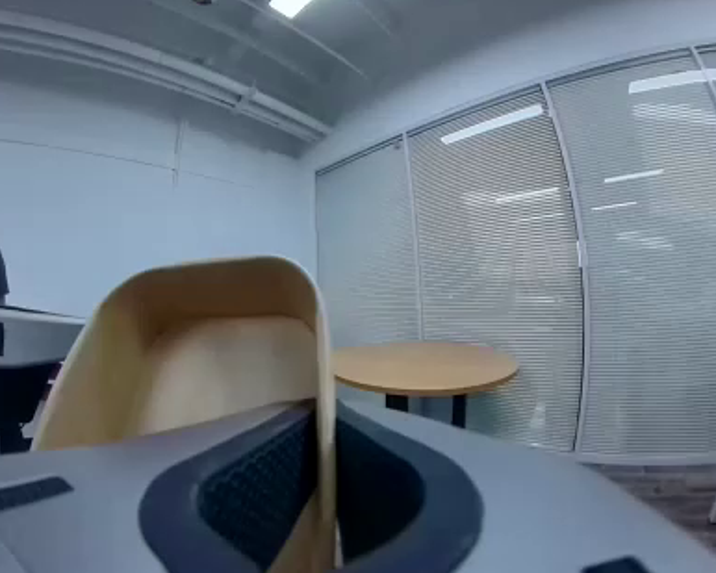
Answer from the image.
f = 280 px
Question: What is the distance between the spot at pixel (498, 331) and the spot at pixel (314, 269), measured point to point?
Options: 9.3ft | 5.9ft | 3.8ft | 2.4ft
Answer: 5.9ft

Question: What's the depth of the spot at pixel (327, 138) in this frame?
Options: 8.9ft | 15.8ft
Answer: 8.9ft

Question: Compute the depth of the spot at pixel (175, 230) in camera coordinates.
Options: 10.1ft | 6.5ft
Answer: 6.5ft

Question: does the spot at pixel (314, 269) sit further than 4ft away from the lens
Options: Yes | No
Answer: Yes

